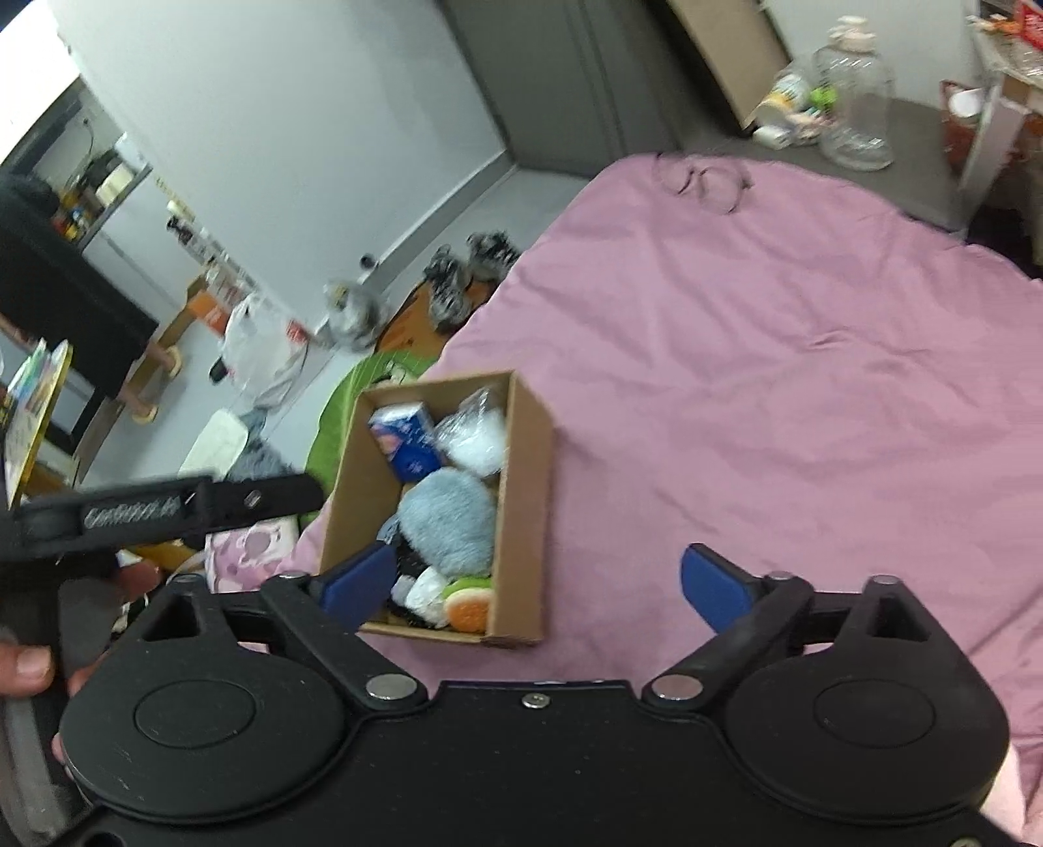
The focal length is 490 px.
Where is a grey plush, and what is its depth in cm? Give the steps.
Position in the image: (447, 518)
Edge pixels: (446, 468), (446, 576)
Size in pixels = 576 - 468 = 108 px
Real size ≈ 8.2 cm
Distance = focal length · real size / size in pixels = 490 · 8.2 / 108 = 37.2 cm
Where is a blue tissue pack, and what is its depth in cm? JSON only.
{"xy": [403, 430], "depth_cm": 40.5}
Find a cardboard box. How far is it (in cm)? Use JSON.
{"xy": [367, 492], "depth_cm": 40.4}
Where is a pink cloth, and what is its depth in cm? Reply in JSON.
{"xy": [806, 384], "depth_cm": 36.7}
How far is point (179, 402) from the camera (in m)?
1.605
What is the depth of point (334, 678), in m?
0.057
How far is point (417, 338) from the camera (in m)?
1.244
